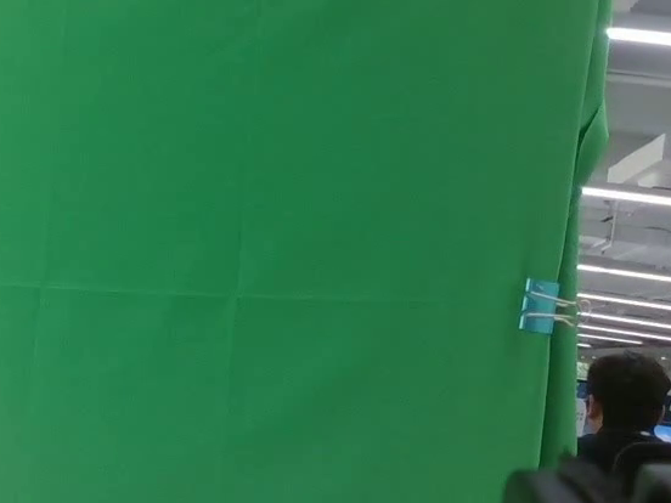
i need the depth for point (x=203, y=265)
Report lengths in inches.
That's 24.5 inches.

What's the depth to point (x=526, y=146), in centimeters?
Approximately 62.2 centimeters.

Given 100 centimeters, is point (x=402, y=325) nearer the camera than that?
Yes.

